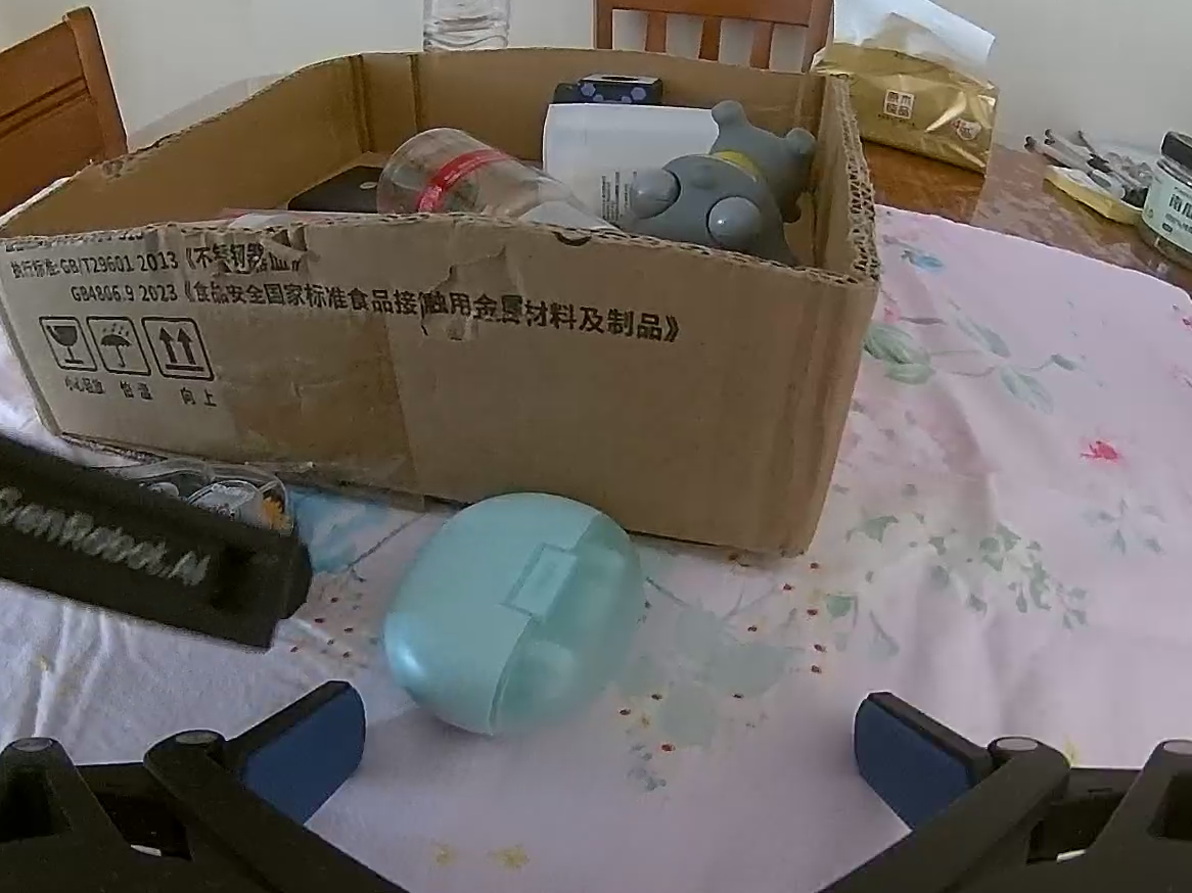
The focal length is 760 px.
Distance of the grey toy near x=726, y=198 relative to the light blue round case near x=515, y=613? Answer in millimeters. Roughly 141 mm
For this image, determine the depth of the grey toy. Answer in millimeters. Roughly 209 mm
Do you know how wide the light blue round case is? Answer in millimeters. Roughly 46 mm
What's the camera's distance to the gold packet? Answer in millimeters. Roughly 413 mm
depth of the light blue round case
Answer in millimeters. Roughly 140 mm
